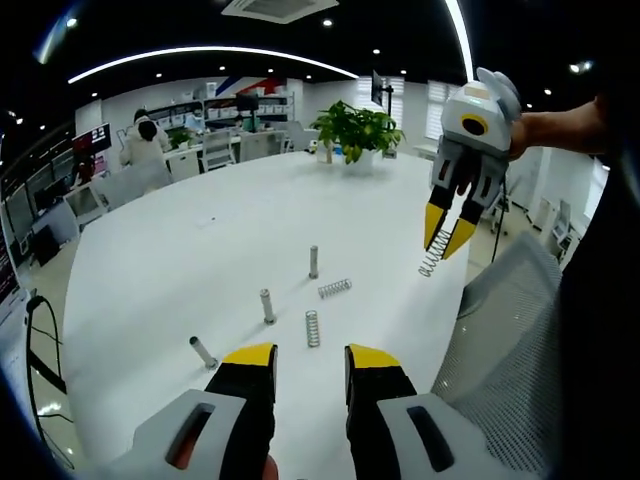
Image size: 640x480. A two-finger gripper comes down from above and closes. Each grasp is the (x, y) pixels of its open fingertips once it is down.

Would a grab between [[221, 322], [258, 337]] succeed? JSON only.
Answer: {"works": false, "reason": "misses"}

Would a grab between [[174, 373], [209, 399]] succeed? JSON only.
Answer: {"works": false, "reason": "misses"}

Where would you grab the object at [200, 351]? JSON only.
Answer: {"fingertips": [[188, 344], [222, 364]]}

